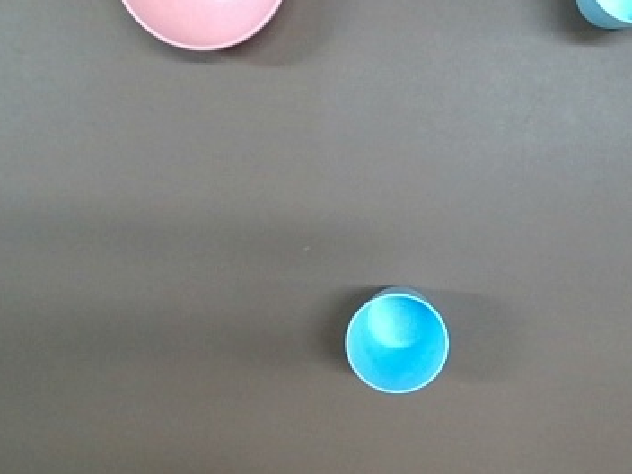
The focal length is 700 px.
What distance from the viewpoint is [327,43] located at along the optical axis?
577mm

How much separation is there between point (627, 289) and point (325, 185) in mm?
272

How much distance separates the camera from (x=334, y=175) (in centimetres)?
59.0

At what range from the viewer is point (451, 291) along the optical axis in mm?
588

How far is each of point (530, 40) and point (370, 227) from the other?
0.20m

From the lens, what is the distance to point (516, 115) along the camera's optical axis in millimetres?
562

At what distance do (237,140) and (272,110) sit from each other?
0.04 m

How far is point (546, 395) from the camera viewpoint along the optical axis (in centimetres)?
58.7

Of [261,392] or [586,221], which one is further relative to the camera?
[261,392]

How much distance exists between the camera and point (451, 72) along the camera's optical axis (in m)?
0.56

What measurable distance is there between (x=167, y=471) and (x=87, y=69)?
36.0cm

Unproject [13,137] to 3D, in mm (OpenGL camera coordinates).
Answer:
(-254, 84, -625)

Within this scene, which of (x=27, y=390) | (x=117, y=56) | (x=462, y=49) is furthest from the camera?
(x=27, y=390)

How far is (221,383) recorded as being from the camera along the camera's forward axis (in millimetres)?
628

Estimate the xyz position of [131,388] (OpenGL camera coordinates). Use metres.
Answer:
(-0.164, -0.137, -0.641)

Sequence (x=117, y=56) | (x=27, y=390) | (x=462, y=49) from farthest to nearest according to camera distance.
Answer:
(x=27, y=390), (x=117, y=56), (x=462, y=49)

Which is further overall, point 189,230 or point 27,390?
point 27,390

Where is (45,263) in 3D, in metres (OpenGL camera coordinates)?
(-0.234, -0.024, -0.636)

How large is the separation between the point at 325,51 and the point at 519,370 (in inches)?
12.49

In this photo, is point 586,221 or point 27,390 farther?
point 27,390

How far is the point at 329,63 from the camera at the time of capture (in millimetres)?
578

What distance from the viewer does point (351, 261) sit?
59.7 centimetres

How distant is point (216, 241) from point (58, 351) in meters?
0.18
